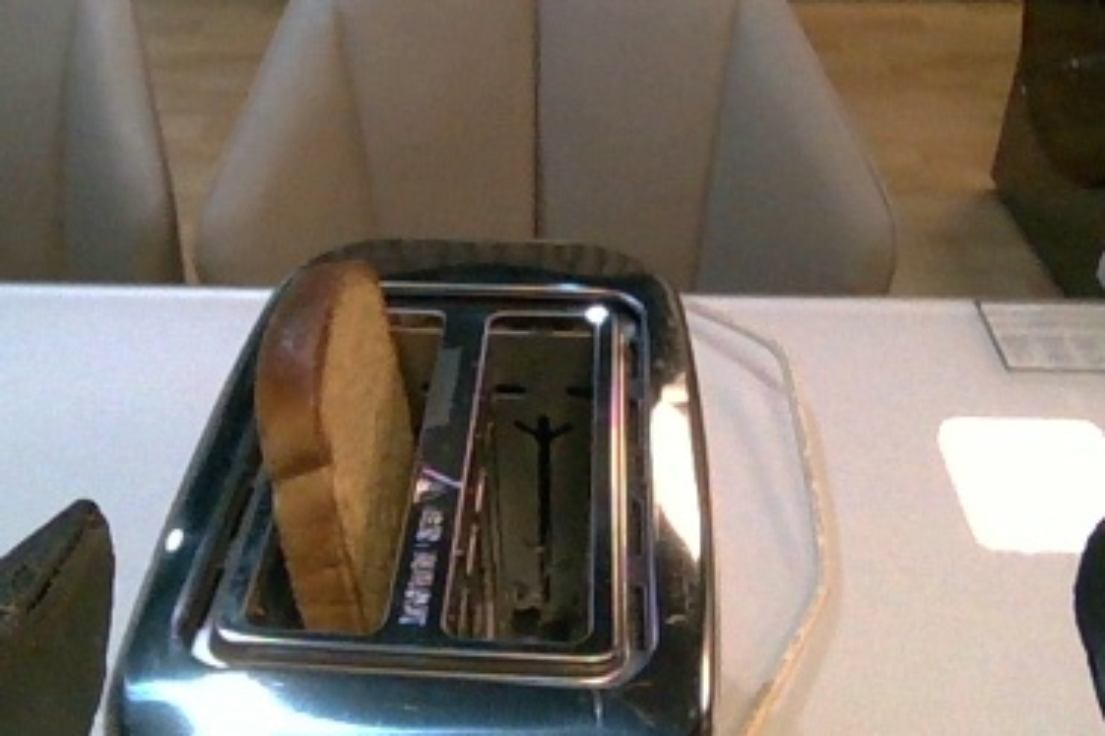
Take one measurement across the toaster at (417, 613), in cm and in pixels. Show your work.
Real size ≈ 15.2 cm
Edge pixels: (134, 613), (713, 613)
Size in pixels = 713 − 134 = 579 px
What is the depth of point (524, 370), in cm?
42.1
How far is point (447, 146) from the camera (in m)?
0.913
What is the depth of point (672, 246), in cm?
91.8
